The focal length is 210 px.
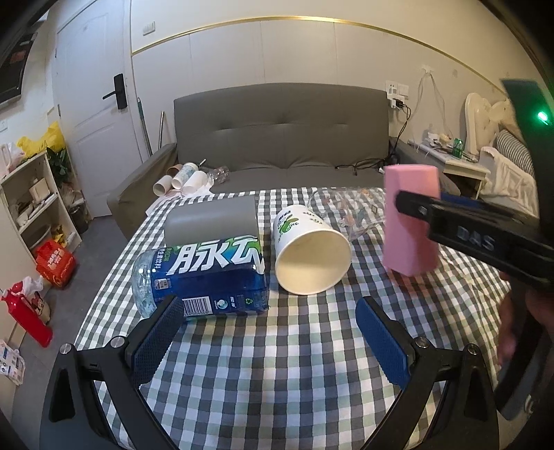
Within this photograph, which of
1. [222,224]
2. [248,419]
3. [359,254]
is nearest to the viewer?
[248,419]

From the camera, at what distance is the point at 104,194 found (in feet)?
4.453

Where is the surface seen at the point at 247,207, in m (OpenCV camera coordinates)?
(-0.022, -0.030, 0.211)

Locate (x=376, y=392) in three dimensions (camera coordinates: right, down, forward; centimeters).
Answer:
(8.4, 12.1, 11.8)

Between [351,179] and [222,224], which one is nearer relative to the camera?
[222,224]

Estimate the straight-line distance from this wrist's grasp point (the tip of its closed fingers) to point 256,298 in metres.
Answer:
0.030

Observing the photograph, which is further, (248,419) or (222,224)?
(222,224)

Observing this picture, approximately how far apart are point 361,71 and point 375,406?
4.438 feet

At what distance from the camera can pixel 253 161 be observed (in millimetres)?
1053

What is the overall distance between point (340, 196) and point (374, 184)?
0.622 m

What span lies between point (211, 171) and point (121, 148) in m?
0.829

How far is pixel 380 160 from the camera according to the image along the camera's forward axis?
3.266ft

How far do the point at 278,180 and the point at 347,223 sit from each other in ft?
2.186

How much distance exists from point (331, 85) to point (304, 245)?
1065mm

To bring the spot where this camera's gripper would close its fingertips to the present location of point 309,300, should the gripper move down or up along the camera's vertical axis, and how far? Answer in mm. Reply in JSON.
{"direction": "down", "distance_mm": 27}

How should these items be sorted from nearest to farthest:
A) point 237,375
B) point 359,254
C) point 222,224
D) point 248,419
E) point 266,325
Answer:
1. point 248,419
2. point 237,375
3. point 266,325
4. point 222,224
5. point 359,254

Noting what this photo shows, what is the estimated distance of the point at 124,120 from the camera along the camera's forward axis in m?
1.017

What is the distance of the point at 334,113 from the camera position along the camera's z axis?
91.6 cm

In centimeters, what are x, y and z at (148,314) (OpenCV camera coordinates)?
(-9.9, 6.3, 14.6)

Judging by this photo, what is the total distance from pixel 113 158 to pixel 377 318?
172.7 cm

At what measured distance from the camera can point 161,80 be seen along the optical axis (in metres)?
0.883

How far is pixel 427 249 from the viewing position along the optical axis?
155mm

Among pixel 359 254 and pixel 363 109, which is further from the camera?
pixel 363 109

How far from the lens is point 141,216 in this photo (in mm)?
795

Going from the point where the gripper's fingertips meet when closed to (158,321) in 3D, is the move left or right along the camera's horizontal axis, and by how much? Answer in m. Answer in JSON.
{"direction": "left", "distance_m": 0.047}

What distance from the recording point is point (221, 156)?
41.25 inches

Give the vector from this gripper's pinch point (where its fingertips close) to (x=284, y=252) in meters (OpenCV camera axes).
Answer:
(0.013, -0.022, 0.044)
